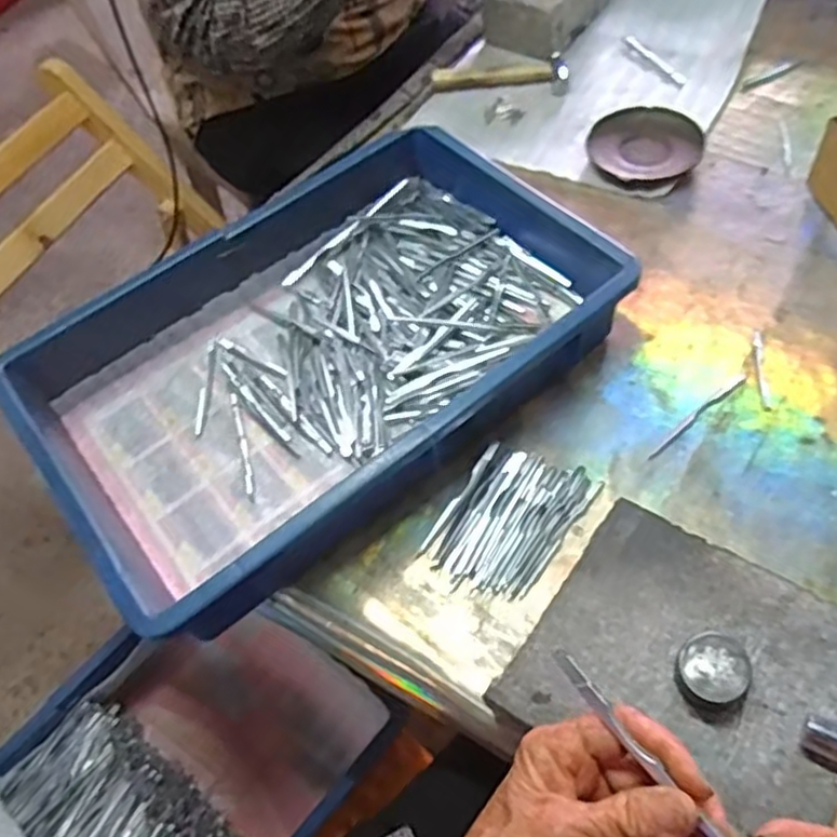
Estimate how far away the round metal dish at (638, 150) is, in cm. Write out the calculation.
Edges: (585, 145), (705, 145)
Physical span ≈ 12.1 cm
Apparent span = 705 − 585 = 120 px
Focal length ≈ 730 px
Depth = focal length × physical span ÷ apparent span = 730 × 12.1 ÷ 120 = 73.6 cm
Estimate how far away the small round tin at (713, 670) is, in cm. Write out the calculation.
Edges: (674, 670), (752, 670)
Physical span ≈ 4.3 cm
Apparent span = 752 − 674 = 78 px
Depth = focal length × physical span ÷ apparent span = 730 × 4.3 ÷ 78 = 40.2 cm
